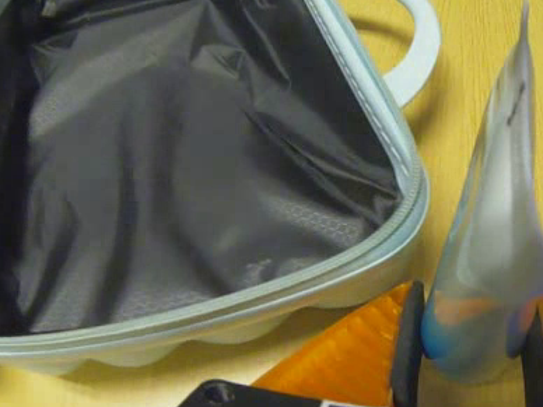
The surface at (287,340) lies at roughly 18.9cm from the camera.
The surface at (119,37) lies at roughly 29.9cm from the camera.
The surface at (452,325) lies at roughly 10.4cm from the camera.
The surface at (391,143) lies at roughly 16.0cm from the camera.
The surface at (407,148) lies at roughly 15.5cm from the camera.
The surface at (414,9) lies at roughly 22.2cm from the camera.
